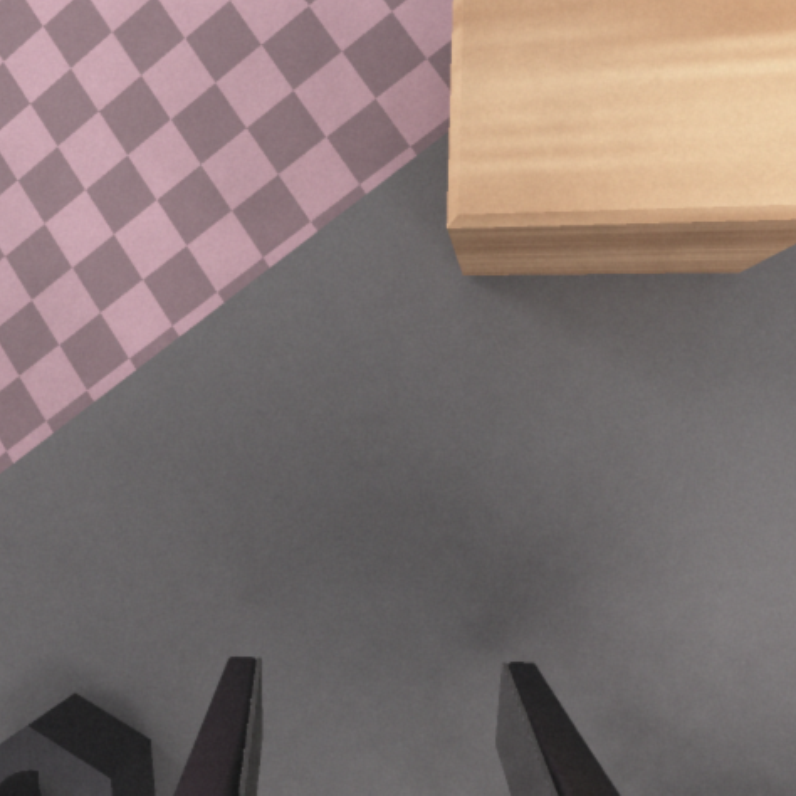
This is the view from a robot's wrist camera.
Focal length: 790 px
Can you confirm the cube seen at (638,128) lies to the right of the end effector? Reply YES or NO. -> YES
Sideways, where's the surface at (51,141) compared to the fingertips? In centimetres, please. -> Probably 6.6 cm to the left.
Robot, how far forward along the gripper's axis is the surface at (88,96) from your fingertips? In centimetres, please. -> 6.6 cm in the pointing direction.
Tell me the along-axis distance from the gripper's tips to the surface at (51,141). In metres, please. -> 0.066 m in the pointing direction.
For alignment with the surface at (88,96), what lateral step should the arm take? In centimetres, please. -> Should be 5.8 cm to the left.
